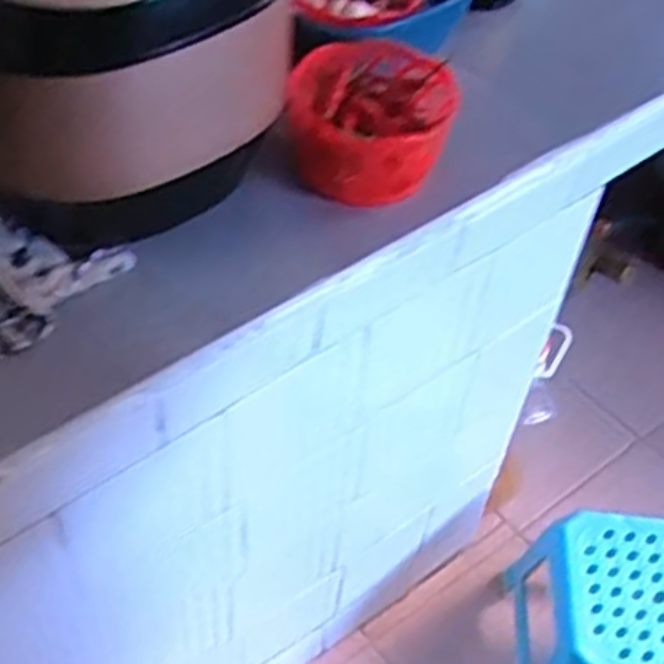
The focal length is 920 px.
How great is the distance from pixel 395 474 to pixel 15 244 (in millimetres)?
569

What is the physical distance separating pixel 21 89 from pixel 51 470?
0.25m

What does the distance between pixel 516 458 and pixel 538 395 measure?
1.358 feet

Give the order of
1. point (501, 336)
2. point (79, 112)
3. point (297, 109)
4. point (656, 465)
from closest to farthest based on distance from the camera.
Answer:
1. point (79, 112)
2. point (297, 109)
3. point (501, 336)
4. point (656, 465)

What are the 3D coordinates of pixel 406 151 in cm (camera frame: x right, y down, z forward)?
(5.3, -13.2, 68.7)

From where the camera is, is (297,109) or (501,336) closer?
(297,109)

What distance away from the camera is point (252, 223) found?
2.417 feet

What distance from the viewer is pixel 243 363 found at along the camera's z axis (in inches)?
27.27

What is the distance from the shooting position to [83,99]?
0.57 meters

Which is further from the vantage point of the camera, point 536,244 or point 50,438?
point 536,244

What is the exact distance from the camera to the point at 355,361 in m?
0.83

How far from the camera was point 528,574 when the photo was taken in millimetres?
1277

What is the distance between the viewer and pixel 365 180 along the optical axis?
28.13 inches

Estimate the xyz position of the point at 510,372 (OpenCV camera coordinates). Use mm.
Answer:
(197, 46, 1045)

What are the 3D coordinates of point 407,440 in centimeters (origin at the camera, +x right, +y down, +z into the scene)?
(8.2, 12.1, 102.1)

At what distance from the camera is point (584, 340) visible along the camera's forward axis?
1623 millimetres

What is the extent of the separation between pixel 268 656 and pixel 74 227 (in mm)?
714

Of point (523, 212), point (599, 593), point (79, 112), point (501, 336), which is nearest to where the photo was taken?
point (79, 112)

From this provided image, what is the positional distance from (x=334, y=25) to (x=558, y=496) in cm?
113.4

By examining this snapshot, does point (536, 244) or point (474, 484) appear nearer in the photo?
point (536, 244)

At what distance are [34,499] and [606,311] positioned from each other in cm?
124.4

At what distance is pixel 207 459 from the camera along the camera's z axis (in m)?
0.75

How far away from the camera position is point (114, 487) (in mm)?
673
